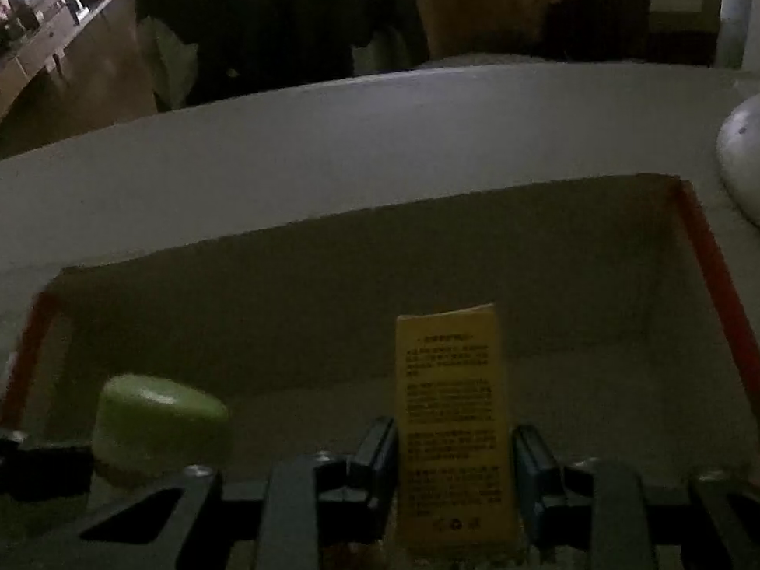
The yellow printed box near column 451, row 415 is the goal: which vertical direction on screen gets the cardboard box near column 354, row 267 there?
down
From what you can see, is the yellow printed box near column 451, row 415 too wide to fit between fingers opened to 5 centimetres?
no
To be at the cardboard box near column 354, row 267, must the yellow printed box near column 451, row 415 go farther from the camera or closer to it?
farther
